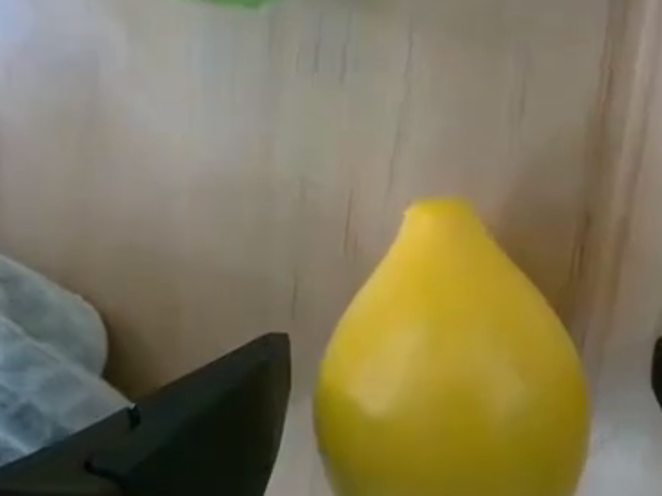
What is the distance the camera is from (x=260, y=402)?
92mm

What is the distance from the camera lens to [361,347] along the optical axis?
0.094 m

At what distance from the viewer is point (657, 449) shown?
119 millimetres

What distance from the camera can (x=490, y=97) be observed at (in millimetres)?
115

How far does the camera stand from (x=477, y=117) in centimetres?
11.7

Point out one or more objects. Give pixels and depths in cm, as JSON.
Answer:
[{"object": "lemon", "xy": [451, 406], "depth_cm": 8.6}]

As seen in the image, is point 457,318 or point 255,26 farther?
point 255,26

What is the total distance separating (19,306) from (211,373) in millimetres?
63

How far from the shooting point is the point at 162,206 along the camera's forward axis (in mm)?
146

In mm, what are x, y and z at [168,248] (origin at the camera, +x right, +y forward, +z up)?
(-38, 148, 0)

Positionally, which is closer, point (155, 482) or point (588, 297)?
point (155, 482)

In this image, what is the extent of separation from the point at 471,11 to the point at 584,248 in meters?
0.053

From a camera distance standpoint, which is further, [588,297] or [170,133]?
[170,133]

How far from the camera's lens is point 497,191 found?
4.68 inches

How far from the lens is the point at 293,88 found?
12.9 centimetres

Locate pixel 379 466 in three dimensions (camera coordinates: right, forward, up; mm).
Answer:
(8, 90, -33)

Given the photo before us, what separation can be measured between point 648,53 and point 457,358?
0.070 m

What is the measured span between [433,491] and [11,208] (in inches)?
5.02
